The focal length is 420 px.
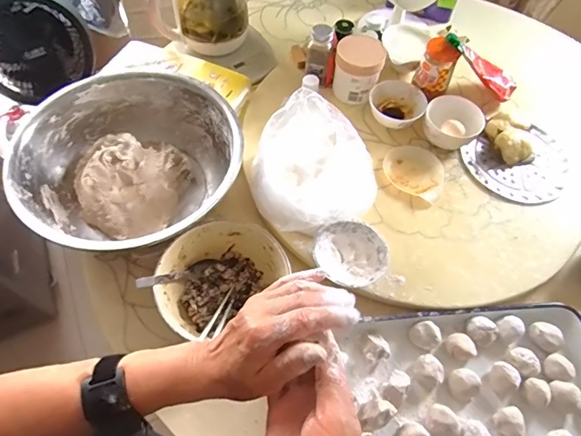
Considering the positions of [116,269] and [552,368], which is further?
[116,269]

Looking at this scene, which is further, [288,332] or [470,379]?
[470,379]

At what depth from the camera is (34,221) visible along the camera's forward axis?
617mm

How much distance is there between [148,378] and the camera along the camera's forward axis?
0.35 m

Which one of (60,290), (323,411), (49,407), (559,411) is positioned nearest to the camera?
(323,411)

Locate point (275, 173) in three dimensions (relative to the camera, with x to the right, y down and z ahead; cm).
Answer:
(-2.6, -7.4, 69.0)

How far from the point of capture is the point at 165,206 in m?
0.78

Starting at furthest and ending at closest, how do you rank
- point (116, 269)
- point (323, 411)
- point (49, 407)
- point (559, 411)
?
point (116, 269), point (559, 411), point (49, 407), point (323, 411)

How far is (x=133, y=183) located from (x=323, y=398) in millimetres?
578

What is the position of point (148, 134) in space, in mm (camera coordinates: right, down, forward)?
(-296, -173, 868)

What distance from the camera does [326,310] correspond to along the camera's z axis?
1.088 ft

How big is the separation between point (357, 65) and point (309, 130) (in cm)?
17.9

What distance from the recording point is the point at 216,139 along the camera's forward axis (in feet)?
2.68

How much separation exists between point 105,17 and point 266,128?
2.954 ft

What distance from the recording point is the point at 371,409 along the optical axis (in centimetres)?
59.3

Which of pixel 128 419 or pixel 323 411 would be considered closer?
pixel 323 411

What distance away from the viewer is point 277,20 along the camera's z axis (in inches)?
44.07

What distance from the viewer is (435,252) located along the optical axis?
723mm

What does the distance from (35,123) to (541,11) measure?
74.40 inches

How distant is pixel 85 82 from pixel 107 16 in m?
0.63

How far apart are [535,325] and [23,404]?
69.2cm

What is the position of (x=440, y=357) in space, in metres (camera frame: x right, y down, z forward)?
(0.237, 0.221, 0.659)

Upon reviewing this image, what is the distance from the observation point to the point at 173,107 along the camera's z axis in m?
0.85
